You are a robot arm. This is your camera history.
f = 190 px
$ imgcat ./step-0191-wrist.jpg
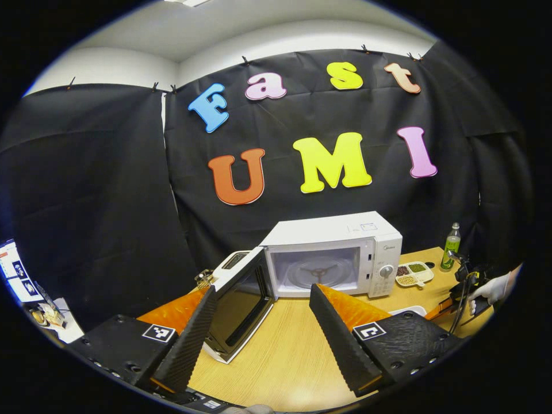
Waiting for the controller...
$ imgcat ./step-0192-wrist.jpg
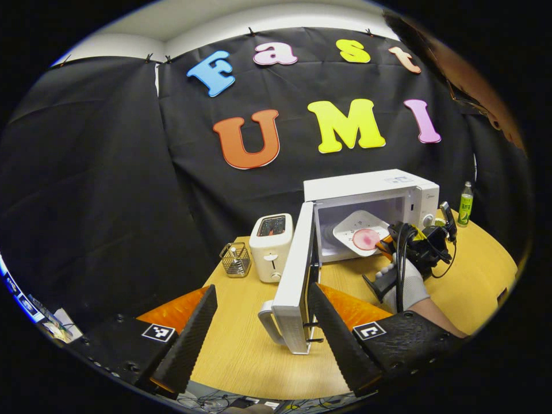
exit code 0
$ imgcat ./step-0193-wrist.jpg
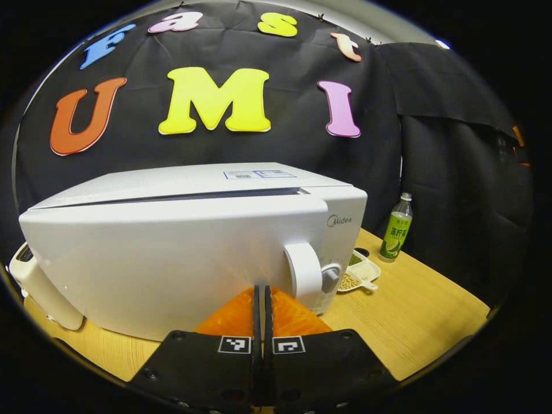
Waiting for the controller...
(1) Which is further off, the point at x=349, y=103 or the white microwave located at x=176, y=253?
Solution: the point at x=349, y=103
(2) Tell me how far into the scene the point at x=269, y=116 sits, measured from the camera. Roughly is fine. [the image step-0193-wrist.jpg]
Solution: approximately 52 centimetres
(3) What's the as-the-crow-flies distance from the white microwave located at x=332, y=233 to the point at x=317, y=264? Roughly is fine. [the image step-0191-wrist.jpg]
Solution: approximately 21 centimetres
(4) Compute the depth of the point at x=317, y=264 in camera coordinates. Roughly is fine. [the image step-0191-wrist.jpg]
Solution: approximately 63 centimetres
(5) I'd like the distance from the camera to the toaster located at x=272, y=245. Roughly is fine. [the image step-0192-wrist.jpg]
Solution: approximately 44 centimetres
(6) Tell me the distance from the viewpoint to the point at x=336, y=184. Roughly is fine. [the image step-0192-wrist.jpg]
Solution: approximately 57 centimetres
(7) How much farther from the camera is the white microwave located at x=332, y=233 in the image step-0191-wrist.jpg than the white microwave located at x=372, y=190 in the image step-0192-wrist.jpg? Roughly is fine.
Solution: 7 centimetres
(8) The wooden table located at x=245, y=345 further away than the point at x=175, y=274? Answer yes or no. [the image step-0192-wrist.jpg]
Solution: no
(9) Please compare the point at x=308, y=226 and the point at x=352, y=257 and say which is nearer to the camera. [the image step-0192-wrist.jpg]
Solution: the point at x=308, y=226
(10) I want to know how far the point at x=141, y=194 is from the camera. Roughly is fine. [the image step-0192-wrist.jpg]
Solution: approximately 63 centimetres
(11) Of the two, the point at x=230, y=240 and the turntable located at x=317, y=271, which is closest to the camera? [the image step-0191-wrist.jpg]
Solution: the turntable located at x=317, y=271
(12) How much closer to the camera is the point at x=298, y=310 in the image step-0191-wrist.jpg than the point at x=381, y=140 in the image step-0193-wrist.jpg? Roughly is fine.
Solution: 18 centimetres
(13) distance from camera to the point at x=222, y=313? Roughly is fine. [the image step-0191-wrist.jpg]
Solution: approximately 31 centimetres
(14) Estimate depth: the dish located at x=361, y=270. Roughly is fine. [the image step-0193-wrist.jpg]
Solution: approximately 36 centimetres
